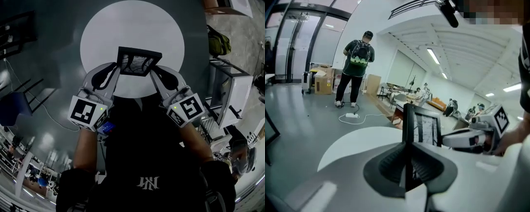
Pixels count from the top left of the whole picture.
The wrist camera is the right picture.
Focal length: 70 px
By how much does the camera's distance to the spot at (443, 82) exceed its distance to the spot at (440, 66)?
Answer: 1.28 m
farther from camera: the spot at (441, 84) or the spot at (464, 126)?
Answer: the spot at (441, 84)
The spot at (402, 85) is how far from the camera?
Answer: 4.65 m
So how far away from us is the spot at (439, 48) in this picture?
Answer: 1.99 m
Is it more than 4 m from the camera to the spot at (417, 40)? Write 1 for yes and 0 for no.
Answer: 0
Estimate how far the spot at (441, 84) lies from the spot at (464, 126) in the physical scene.
Answer: 3.92 m
In three-dimensional space, how far apart are the spot at (439, 48) and the spot at (402, 85)?
Answer: 3.01 m
Find the real distance, not the image one, between the spot at (417, 40) and the spot at (440, 66).
Answer: 2.32 m
